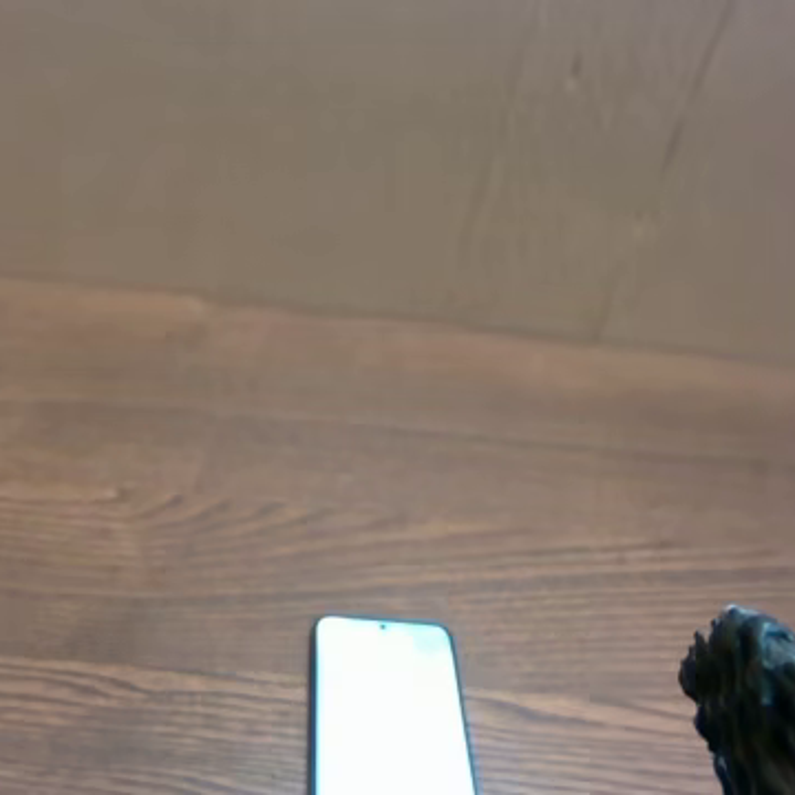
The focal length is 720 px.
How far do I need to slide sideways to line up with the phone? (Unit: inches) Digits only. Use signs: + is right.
+1.6

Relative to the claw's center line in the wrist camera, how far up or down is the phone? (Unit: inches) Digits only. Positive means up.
-8.6

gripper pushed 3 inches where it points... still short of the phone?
Yep.

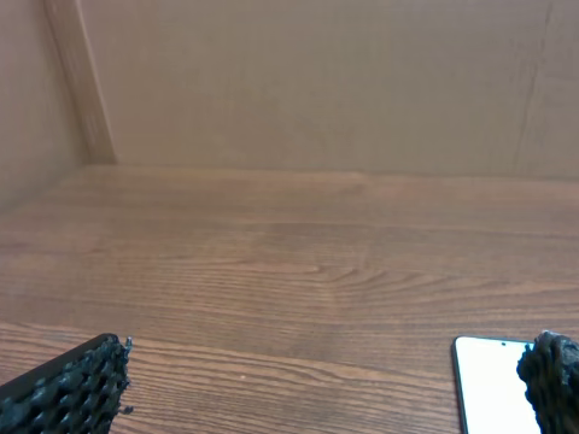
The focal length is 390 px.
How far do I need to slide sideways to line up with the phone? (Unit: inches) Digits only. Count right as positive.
+4.8

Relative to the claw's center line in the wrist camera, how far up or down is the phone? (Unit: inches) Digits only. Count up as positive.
-6.2

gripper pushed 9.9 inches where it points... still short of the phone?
Nope.

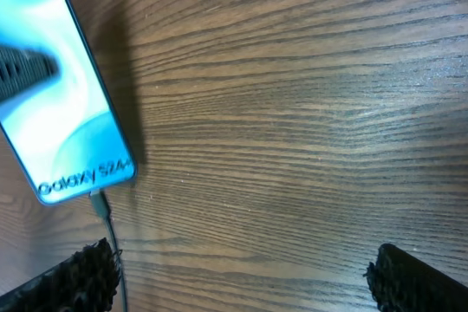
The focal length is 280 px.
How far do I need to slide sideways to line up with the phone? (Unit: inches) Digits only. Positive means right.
-5.6

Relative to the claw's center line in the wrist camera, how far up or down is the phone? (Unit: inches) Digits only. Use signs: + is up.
+0.4

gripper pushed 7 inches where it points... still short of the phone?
Nope.

